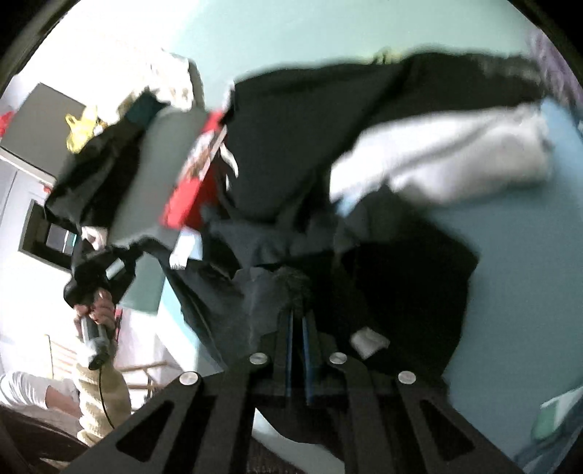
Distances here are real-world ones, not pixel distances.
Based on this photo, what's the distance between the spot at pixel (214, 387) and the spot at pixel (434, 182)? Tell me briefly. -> Approximately 10 inches.
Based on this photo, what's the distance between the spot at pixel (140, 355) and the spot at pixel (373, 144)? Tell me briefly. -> Approximately 92 inches.
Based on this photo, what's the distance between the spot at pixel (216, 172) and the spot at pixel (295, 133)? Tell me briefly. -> Approximately 10 inches.
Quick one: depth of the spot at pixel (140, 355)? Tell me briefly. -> 63 inches from the camera.
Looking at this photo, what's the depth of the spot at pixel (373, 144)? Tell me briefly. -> Approximately 9 inches.
